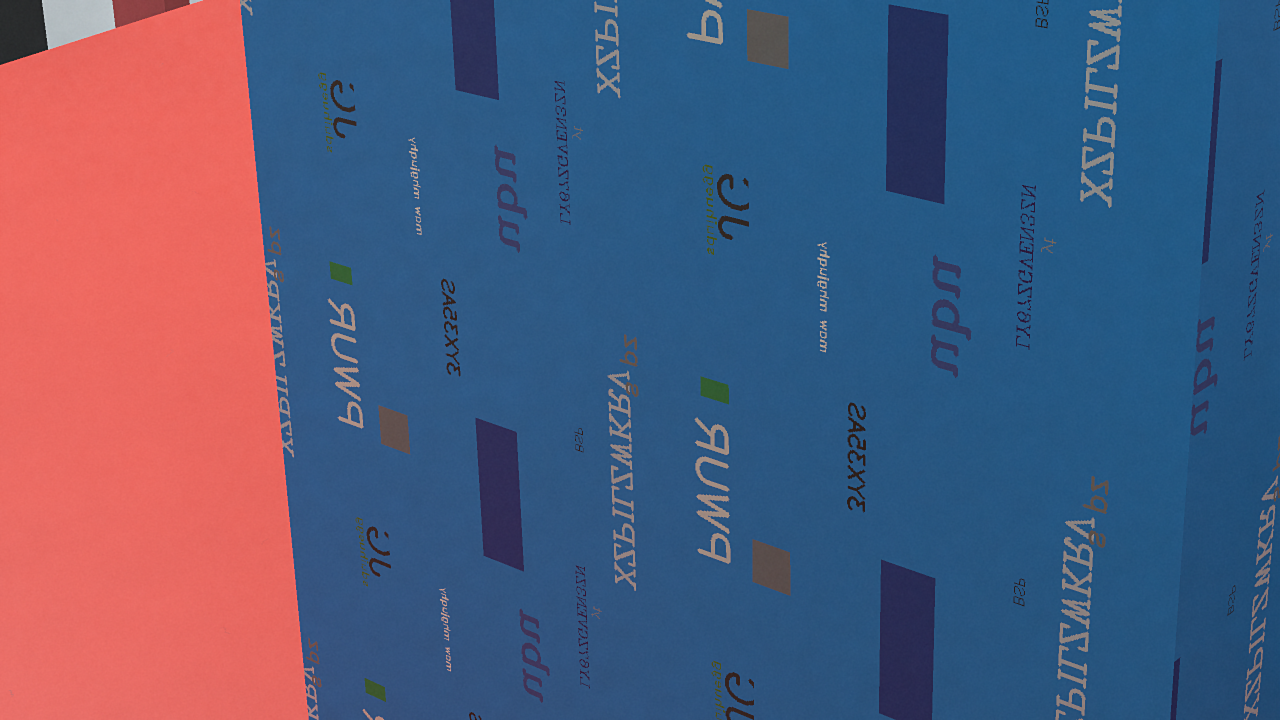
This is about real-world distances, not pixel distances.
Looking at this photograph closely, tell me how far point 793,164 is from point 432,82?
0.065 m

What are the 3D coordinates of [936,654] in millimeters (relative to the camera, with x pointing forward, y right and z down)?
(311, 39, 39)

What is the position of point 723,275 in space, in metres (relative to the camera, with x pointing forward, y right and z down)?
(0.315, 0.011, -0.011)

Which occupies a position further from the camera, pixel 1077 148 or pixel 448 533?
pixel 448 533

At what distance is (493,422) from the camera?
356 millimetres

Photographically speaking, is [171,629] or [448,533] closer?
[448,533]

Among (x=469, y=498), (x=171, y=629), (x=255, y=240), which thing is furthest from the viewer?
(x=255, y=240)

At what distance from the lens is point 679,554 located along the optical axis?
33.8cm

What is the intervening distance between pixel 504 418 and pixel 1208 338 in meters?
0.119

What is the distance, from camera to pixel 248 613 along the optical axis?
50.5 cm

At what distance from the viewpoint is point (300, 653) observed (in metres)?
0.489

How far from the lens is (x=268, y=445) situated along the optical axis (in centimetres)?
58.3

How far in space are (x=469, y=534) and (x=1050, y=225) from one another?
0.408 ft

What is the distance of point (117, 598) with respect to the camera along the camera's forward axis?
1.683 ft

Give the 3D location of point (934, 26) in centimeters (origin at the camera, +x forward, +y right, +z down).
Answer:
(28.0, 3.5, -3.9)

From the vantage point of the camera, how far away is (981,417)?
294 millimetres

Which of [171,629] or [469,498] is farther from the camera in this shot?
[171,629]

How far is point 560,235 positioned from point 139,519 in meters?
0.245

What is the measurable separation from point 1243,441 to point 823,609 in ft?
0.212

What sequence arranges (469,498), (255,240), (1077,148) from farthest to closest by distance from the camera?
(255,240) > (469,498) > (1077,148)

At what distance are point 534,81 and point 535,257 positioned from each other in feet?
0.086

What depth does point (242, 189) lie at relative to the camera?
76.5 centimetres

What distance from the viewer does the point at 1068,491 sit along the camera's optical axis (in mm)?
289
